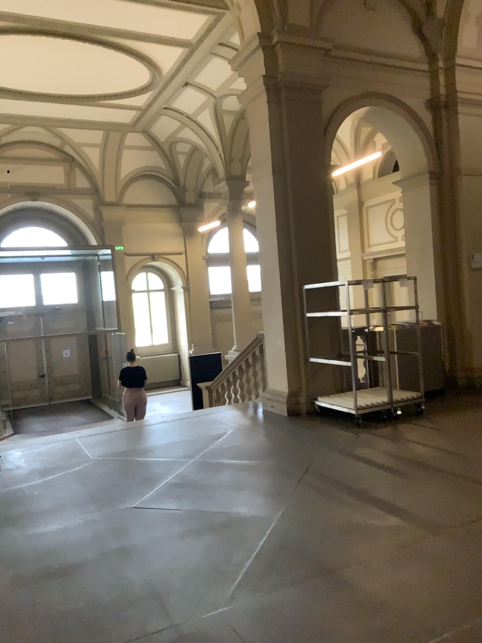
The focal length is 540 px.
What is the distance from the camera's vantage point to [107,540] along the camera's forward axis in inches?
139

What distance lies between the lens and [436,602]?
2.57m

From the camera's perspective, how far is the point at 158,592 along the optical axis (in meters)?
2.83

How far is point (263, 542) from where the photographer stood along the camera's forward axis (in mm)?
3301

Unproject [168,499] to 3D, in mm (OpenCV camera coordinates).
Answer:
(-569, 1390, 4145)

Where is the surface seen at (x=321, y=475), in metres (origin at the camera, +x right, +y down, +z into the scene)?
(0.65, 1.28, 4.43)

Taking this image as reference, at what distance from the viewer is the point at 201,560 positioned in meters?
3.15

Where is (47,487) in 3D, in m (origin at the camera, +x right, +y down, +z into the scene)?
(-1.67, 1.44, 4.62)

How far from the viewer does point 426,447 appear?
4980mm

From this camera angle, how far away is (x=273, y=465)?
188 inches

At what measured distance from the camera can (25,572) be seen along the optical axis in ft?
10.4

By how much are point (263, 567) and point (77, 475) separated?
250cm

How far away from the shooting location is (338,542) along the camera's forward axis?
3.23 metres

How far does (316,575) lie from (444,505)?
1.28 meters
